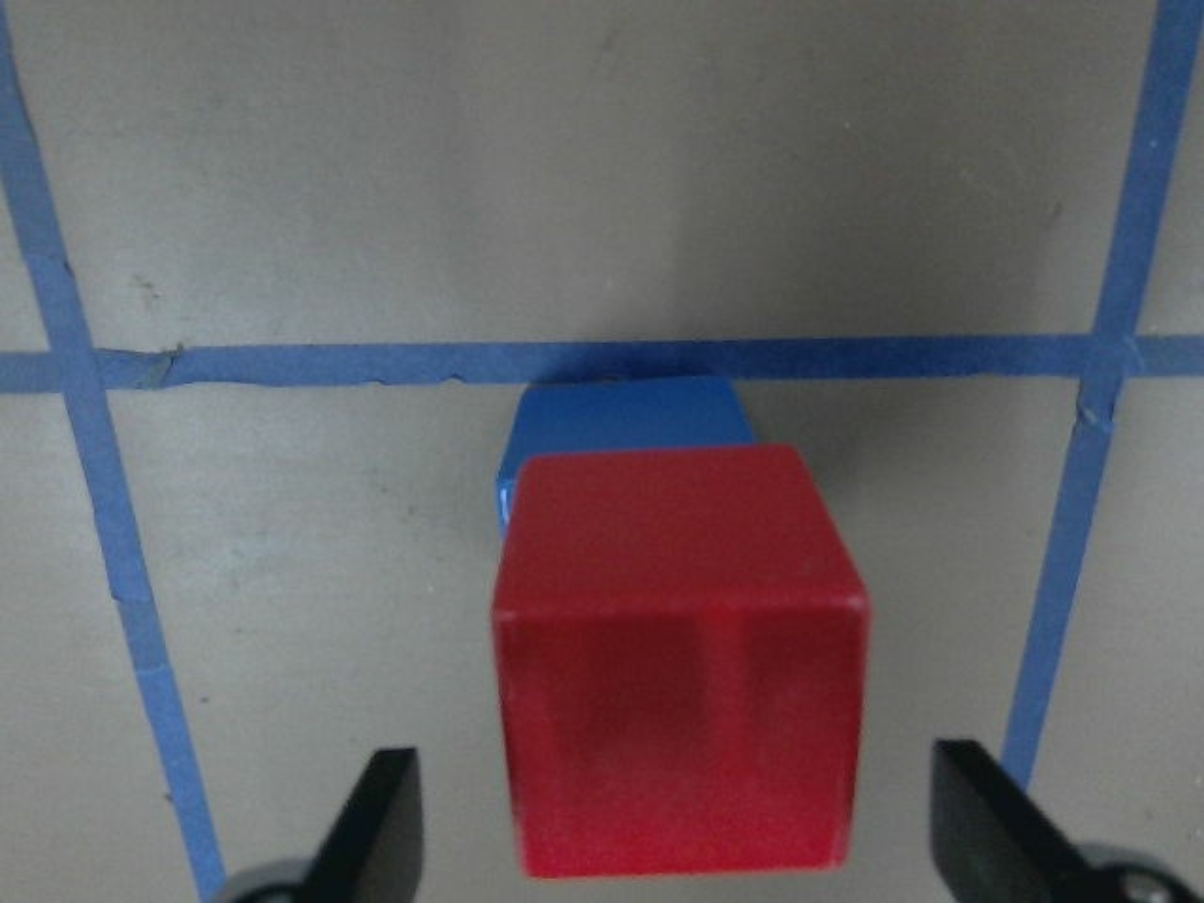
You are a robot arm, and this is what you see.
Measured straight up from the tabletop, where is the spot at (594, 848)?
about 9.8 centimeters
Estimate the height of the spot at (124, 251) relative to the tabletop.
about 0.0 centimeters
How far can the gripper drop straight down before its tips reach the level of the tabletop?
about 6.9 centimeters
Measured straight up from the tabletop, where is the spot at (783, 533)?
about 8.1 centimeters
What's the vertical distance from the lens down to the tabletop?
about 19.3 centimeters
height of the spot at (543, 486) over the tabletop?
about 6.2 centimeters
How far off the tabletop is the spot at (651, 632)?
about 9.7 centimeters
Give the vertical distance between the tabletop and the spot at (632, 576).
about 9.1 centimeters
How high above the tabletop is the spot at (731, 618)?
about 9.6 centimeters
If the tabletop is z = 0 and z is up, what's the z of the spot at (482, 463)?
about 0.0 centimeters
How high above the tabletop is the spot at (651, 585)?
about 9.3 centimeters
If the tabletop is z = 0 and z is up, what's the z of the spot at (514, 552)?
about 8.3 centimeters
